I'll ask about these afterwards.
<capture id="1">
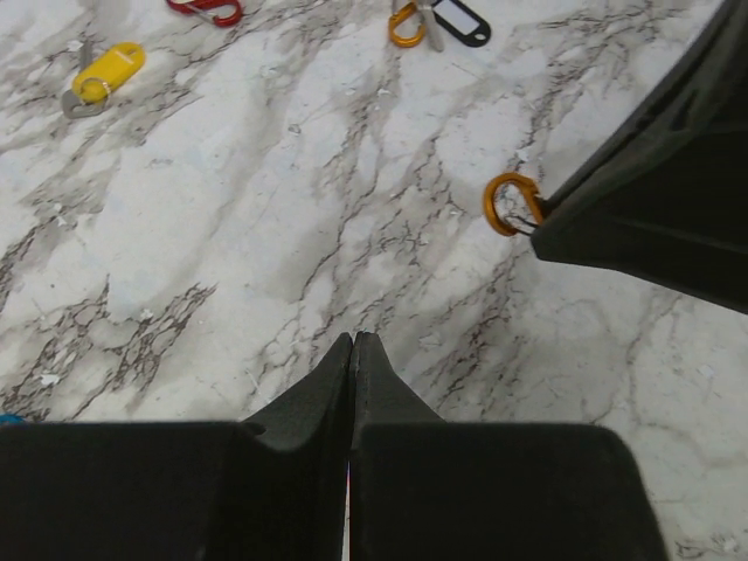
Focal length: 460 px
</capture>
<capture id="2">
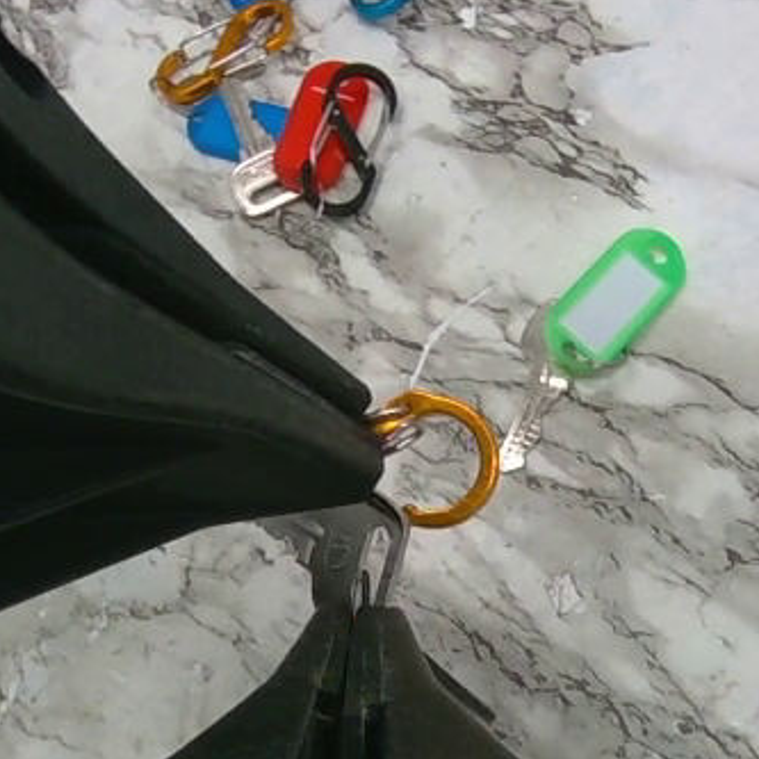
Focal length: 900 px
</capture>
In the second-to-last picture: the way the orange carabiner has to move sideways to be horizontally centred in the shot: left.
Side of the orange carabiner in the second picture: left.
